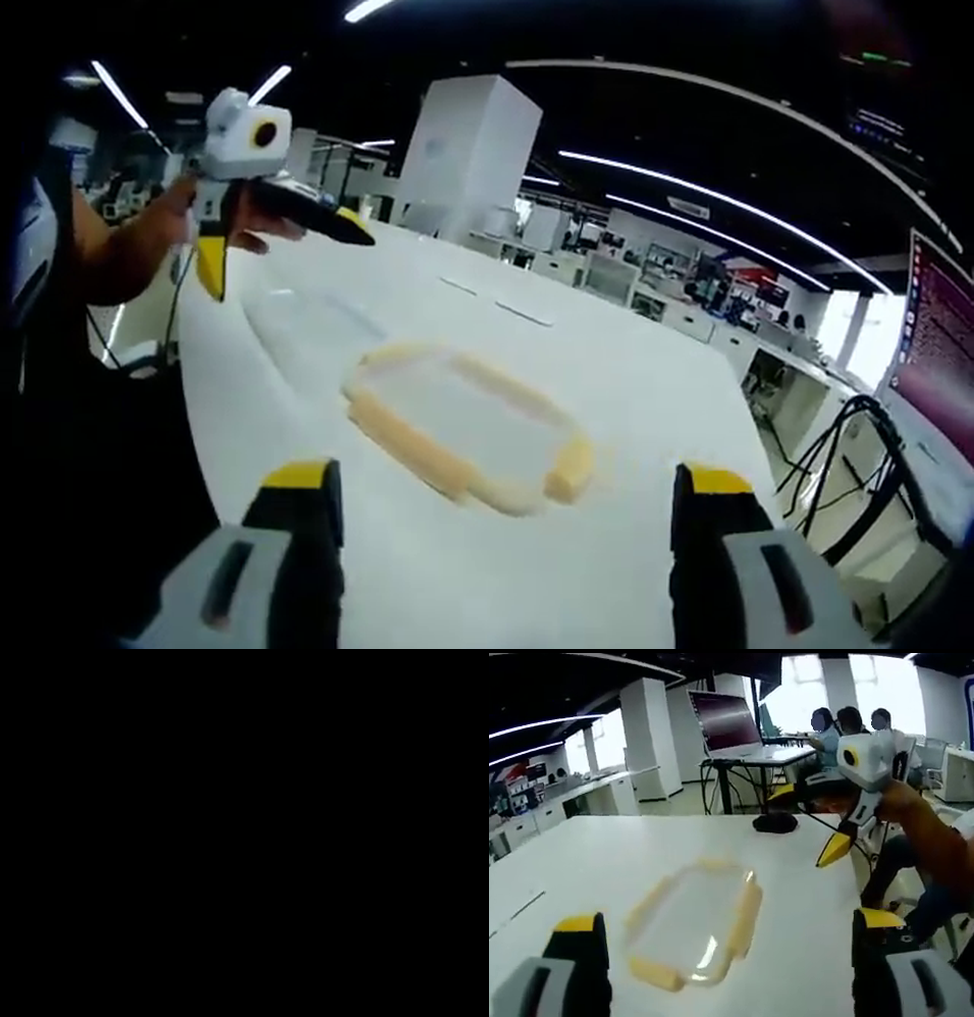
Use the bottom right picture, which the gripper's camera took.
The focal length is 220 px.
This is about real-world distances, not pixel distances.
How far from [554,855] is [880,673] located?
17.744 ft

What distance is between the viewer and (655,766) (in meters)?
3.588

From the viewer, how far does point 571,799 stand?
1.972 m

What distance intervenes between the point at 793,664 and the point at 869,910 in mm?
4921

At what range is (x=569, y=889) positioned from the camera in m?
0.342

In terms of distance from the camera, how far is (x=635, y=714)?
134.52 inches

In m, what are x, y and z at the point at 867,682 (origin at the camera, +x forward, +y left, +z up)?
(2.895, -2.840, 3.033)

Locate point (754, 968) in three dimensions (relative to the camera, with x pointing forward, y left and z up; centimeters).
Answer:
(19.1, -2.4, -13.9)

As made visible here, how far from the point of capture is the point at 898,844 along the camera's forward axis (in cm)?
69.9

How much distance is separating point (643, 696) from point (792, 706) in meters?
3.007

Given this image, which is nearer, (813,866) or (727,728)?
(813,866)

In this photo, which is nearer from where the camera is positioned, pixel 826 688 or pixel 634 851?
pixel 634 851

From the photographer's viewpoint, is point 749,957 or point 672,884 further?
point 672,884

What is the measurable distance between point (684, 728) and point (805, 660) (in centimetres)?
316.8

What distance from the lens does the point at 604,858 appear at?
1.499ft

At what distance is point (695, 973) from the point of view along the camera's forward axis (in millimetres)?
189

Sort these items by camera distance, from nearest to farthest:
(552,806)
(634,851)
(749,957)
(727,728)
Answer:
(749,957) < (634,851) < (727,728) < (552,806)

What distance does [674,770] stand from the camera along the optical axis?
4247 mm

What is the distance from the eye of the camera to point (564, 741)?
15.133ft

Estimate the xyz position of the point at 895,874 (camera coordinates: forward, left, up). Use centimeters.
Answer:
(77.5, -75.5, -20.4)

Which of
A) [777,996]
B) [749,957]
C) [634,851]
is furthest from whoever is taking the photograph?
[634,851]

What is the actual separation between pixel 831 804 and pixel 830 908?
0.168m

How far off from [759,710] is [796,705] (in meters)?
3.271
